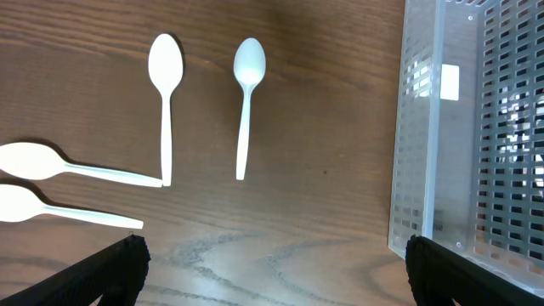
> Would the gripper have to move left or right to meet the white plastic spoon at column 21, row 205?
left
> teleop check: sideways distance from claw to the container at column 467, row 192 in m?
right by 0.242
